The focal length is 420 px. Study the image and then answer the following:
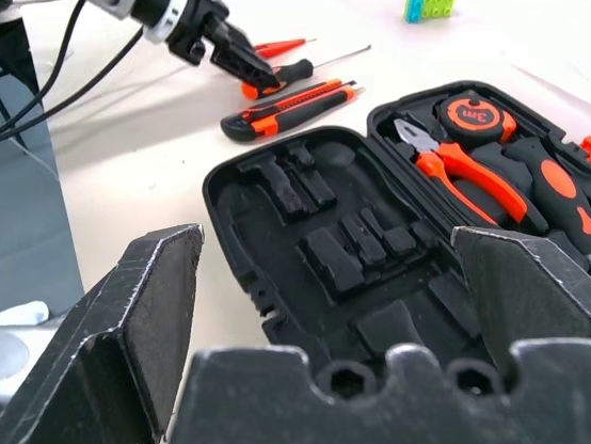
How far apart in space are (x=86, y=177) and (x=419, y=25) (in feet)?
1.41

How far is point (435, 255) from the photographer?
0.28 metres

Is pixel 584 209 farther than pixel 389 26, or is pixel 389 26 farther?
pixel 389 26

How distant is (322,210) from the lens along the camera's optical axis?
1.053ft

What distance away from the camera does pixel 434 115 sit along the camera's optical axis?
1.231ft

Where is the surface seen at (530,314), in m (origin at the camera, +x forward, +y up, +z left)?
(0.072, -0.016, -0.040)

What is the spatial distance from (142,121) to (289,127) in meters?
0.14

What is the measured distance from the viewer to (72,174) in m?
0.37

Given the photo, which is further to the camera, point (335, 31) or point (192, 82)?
point (335, 31)

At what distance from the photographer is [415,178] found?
0.32m

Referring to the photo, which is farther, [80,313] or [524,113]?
[524,113]

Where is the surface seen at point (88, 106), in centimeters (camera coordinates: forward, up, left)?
(43.5, 11.8, 21.0)

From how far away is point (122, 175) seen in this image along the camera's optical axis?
0.37m

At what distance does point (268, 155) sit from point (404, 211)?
11.6 centimetres

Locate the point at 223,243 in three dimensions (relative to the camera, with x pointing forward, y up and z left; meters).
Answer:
(0.288, -0.014, 0.048)

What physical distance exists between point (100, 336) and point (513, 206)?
1.001 ft

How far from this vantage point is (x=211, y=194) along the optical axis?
0.32 m

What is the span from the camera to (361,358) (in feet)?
0.78

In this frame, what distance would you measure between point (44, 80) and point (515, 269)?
1.736 ft

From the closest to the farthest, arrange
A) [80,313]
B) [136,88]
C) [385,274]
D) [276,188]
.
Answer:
[80,313], [385,274], [276,188], [136,88]

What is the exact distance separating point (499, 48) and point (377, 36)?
0.468 ft

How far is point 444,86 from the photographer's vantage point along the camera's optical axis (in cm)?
39.1

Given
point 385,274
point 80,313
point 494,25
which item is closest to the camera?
point 80,313
